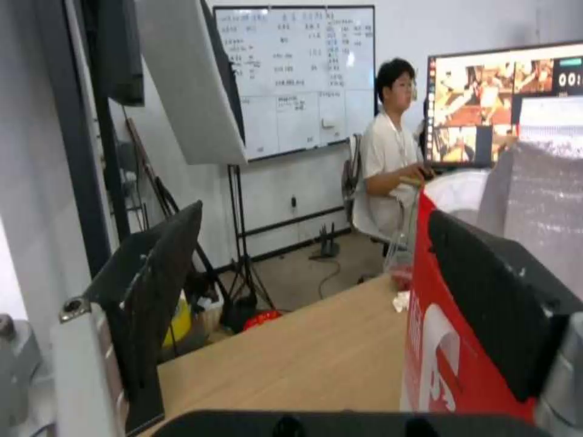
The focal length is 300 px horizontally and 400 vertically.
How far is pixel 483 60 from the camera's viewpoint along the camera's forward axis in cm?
127.5

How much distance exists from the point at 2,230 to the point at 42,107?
29.9cm

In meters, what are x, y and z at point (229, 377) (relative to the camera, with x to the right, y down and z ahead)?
(-0.114, 0.216, 0.536)

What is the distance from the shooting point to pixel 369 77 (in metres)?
3.265

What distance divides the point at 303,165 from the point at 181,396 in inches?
113.33

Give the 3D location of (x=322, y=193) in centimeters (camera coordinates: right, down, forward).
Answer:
(35.1, -22.2, 343.7)

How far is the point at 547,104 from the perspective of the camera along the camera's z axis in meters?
0.332

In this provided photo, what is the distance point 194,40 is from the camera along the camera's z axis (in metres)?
1.282

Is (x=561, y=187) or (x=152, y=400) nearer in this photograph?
(x=561, y=187)

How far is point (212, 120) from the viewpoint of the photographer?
153.9 cm

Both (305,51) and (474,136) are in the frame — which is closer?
(474,136)

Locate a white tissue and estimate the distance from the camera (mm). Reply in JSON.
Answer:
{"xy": [399, 301], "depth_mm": 678}

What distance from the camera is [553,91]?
45.92 inches

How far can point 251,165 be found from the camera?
9.950ft

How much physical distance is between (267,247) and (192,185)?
909 millimetres

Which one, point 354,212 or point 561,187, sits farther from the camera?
point 354,212

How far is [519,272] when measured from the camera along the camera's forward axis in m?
0.084

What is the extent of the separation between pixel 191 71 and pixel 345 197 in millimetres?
1368
